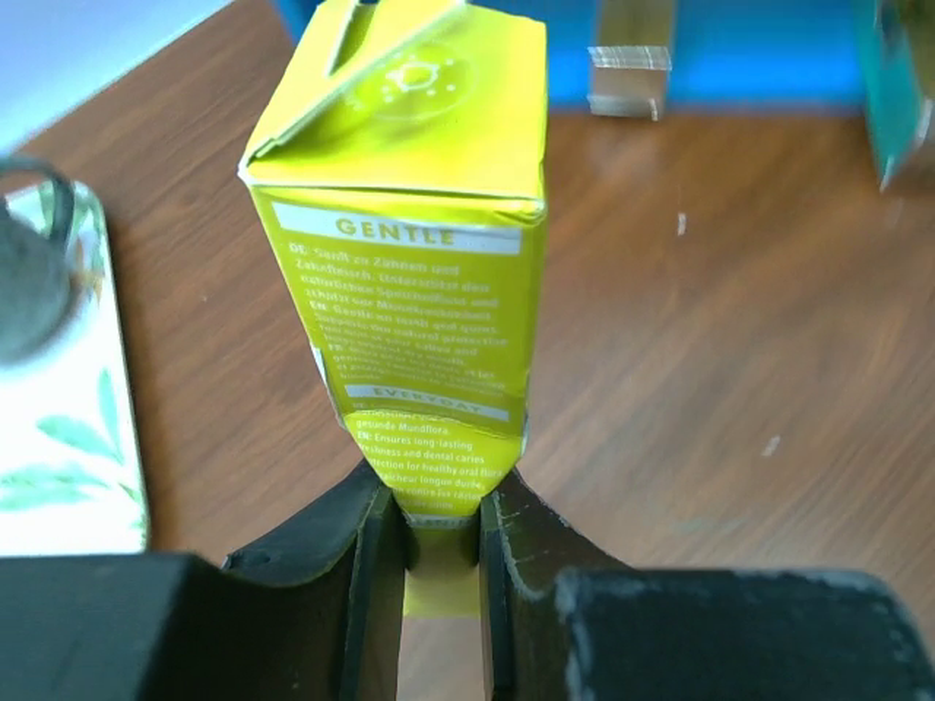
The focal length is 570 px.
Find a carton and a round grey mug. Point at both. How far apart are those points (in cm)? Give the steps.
Carton: pixel (390, 167), depth ≈ 6.0 cm
Round grey mug: pixel (34, 263), depth ≈ 34.1 cm
Offset in the image plane ≈ 26.1 cm
Depth offset = 34.1 - 6.0 = 28.1 cm
Straight-line distance = √(offset in the image plane² + depth offset²) = √(26.1² + 28.1²) = 38.4 cm
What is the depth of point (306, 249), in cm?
6.4
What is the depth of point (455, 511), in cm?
11.0
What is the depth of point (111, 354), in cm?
36.1
